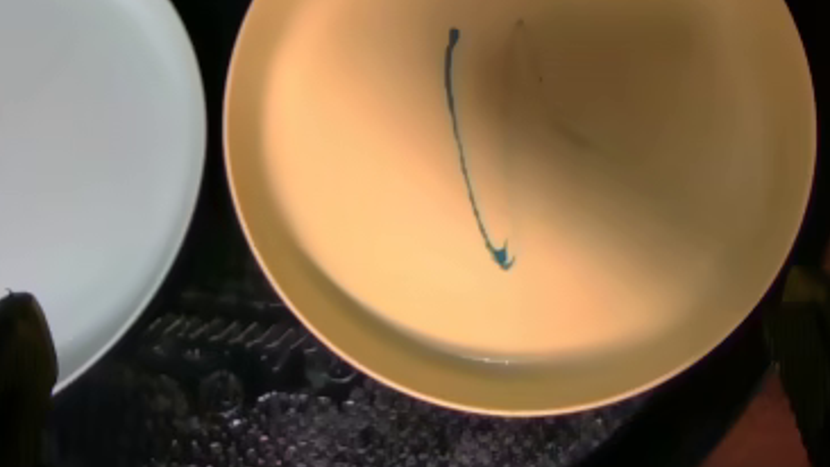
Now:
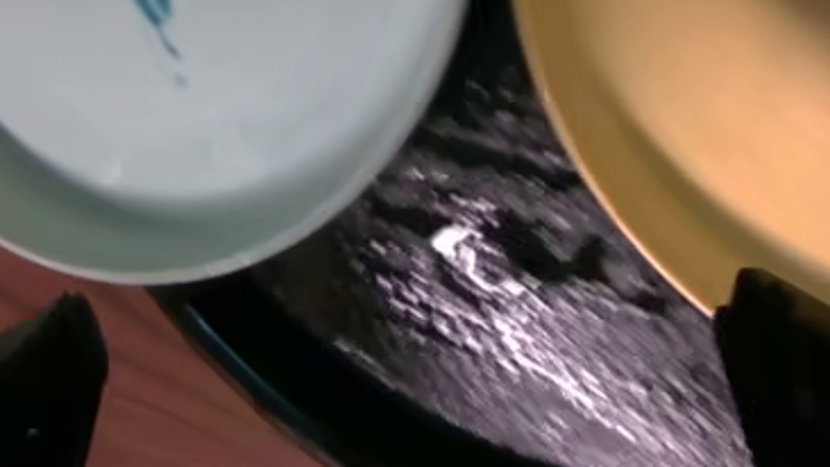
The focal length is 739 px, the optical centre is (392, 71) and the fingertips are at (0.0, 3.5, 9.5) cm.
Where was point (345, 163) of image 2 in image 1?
[114, 325]
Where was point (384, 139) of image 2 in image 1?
[142, 302]
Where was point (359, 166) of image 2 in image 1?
[122, 325]
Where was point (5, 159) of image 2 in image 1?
out of view
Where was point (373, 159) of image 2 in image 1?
[132, 317]
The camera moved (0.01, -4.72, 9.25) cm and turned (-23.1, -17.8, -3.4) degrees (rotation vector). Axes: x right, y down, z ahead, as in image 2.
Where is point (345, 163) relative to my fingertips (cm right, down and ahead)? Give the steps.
Match in image 1: (114, 325)
Lens distortion: small
Corrected for the turn = (114, 325) rotated by (23.1, 17.8, 3.4) degrees = (361, 1)
Shift in y = 1 − 163 = -162 px
Pixels from centre = 1 − 71 = -70 px
Depth = (focal length × move down − pixels from centre × move ahead) ÷ shift = (739 × (-4.72) − (-70) × 9.25) ÷ (-162) = (-3488.08 − (-647.5)) ÷ (-162) = -2840.58 ÷ (-162) = 17.5 cm
Right of the camera = (x − centre x) × depth ÷ focal length = (345 − 392) × 17.5 ÷ 739 = -1.1 cm
Down from the camera = (y − centre y) × depth ÷ focal length = (163 − 71) × 17.5 ÷ 739 = 2.2 cm
Offset = (right, down, depth) − fingertips = (-1.1, 2.2, 17.5) − (0.0, 3.5, 9.5) = (-1.1, -1.3, 8.0) cm
Would the fingertips close on that exact spot? no
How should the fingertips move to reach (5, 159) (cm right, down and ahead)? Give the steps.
Match in image 1: out of view, so can't triangulate
Estimated depth ≈ 20.7 cm
Right of the camera = (x − centre x) × depth ÷ focal length = (5 − 392) × 20.7 ÷ 739 = -10.8 cm
Down from the camera = (y − centre y) × depth ÷ focal length = (159 − 71) × 20.7 ÷ 739 = 2.5 cm
Offset = (right, down, depth) − fingertips = (-10.8, 2.5, 20.7) − (0.0, 3.5, 9.5) = (-10.8, -1.0, 11.2) cm
Would the fingertips close on that exact spot? no
